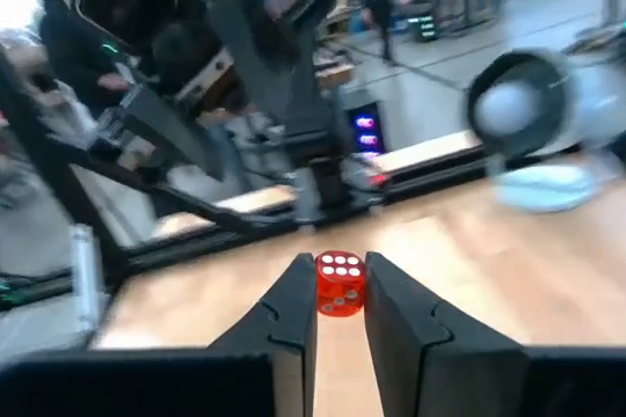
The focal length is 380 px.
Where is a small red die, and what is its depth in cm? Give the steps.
Pixel: (340, 299)
Opposite edges: (340, 250), (340, 316)
Size in pixels = 316 - 250 = 66 px
Actual size ≈ 1.7 cm
Distance from the camera = focal length * actual size / size in pixels = 380 * 1.7 / 66 = 9.8 cm
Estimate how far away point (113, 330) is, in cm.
49.1
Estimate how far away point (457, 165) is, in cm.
57.1
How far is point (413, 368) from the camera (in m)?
0.067
